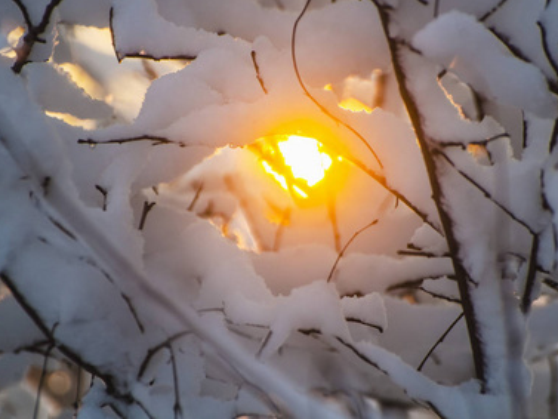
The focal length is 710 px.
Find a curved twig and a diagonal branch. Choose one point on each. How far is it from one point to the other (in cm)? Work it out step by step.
Curved twig: pixel (308, 92), depth ≈ 73.6 cm
Diagonal branch: pixel (435, 196), depth ≈ 69.5 cm
Gap in the image plane ≈ 16.4 cm
Depth gap = 73.6 - 69.5 = 4.1 cm
Distance = sqrt(gap in the image plane^2 + depth gap^2) = sqrt(16.4^2 + 4.1^2) = 16.9 cm
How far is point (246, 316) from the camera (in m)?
0.758
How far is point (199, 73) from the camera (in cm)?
76.4
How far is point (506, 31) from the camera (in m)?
0.684
